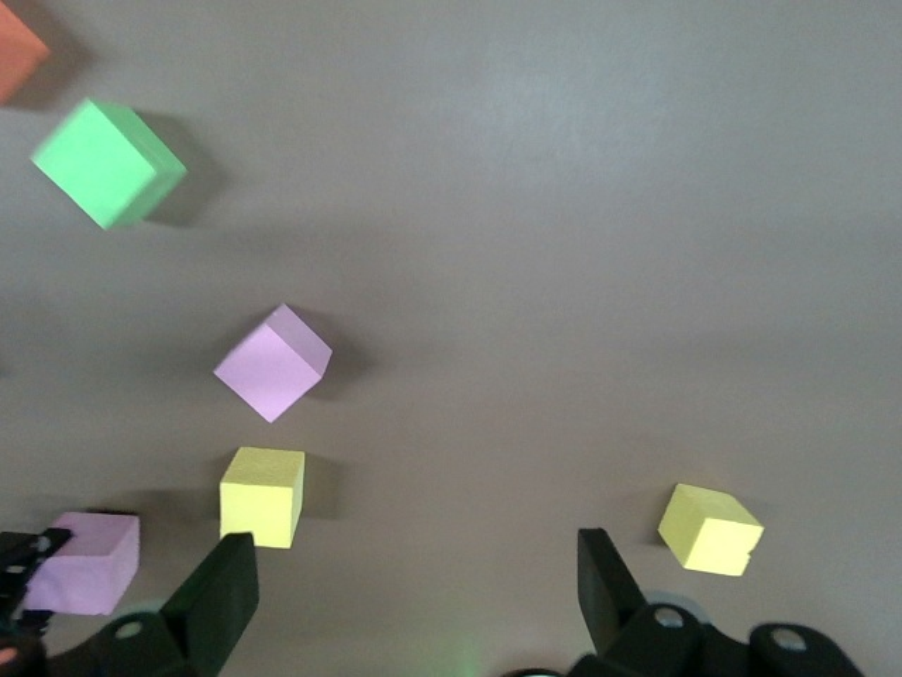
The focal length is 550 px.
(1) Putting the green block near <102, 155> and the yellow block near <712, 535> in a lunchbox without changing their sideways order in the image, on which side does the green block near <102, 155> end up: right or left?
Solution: Left
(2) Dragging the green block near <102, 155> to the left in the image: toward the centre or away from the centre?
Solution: Away from the centre
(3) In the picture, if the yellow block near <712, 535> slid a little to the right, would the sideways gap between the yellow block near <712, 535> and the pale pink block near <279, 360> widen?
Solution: Yes
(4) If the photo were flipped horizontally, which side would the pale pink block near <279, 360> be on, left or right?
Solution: Right
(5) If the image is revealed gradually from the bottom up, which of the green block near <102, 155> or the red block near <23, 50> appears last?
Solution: The red block
